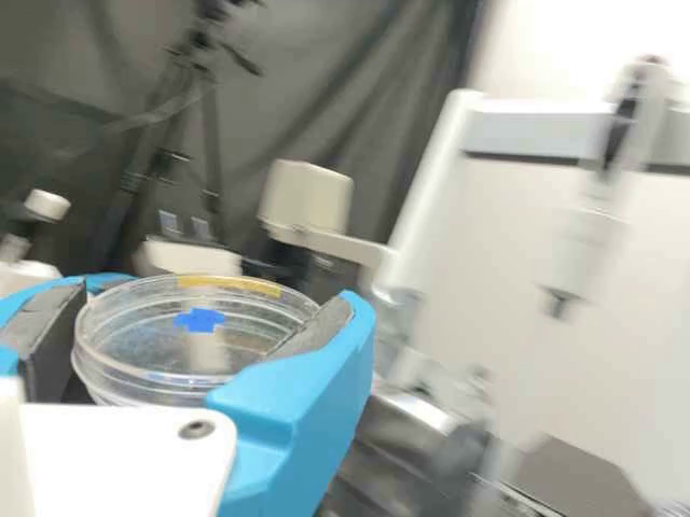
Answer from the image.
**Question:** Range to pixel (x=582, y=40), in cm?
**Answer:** Estimated at 111.1 centimeters.

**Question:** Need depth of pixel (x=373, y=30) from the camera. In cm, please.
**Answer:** The camera is 137.8 centimeters from pixel (x=373, y=30).

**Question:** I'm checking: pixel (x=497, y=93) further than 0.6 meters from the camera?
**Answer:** yes

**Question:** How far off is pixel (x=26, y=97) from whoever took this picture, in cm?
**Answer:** The camera is 95.8 centimeters from pixel (x=26, y=97).

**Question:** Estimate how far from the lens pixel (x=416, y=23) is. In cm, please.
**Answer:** I'd estimate 139.9 centimeters.

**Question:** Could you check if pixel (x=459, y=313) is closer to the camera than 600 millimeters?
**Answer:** no

